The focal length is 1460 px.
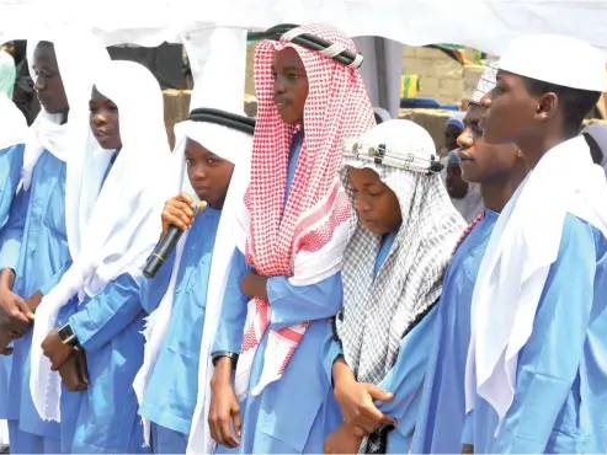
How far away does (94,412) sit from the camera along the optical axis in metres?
5.20

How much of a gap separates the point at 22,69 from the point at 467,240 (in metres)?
8.25

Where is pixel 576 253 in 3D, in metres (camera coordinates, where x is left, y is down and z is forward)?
(-0.62, 0.06, 3.32)

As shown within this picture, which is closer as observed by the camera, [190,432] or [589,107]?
[589,107]

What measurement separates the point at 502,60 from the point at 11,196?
3000 mm

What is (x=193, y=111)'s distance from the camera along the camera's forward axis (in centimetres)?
509

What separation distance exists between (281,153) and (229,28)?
1480 millimetres

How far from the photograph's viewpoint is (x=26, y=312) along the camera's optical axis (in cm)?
567

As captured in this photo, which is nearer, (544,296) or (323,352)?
(544,296)

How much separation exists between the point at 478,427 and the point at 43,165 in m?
2.84

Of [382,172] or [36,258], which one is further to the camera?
[36,258]

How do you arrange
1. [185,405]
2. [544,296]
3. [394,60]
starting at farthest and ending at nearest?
[394,60], [185,405], [544,296]

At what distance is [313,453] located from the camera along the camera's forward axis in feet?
14.2

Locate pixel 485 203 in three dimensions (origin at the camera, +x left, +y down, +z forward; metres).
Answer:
(-0.48, -0.06, 3.85)

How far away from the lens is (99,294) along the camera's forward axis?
525 centimetres

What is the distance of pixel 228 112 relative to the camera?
498cm

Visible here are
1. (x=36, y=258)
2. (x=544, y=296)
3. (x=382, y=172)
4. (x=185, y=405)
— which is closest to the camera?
(x=544, y=296)

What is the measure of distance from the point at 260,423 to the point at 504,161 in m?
1.17

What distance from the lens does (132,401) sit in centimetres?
519

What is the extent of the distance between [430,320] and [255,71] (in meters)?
1.17

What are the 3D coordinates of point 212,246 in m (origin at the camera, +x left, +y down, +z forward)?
(0.30, 0.06, 4.88)

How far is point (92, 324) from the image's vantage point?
5.20 m

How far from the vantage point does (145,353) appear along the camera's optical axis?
5006 millimetres
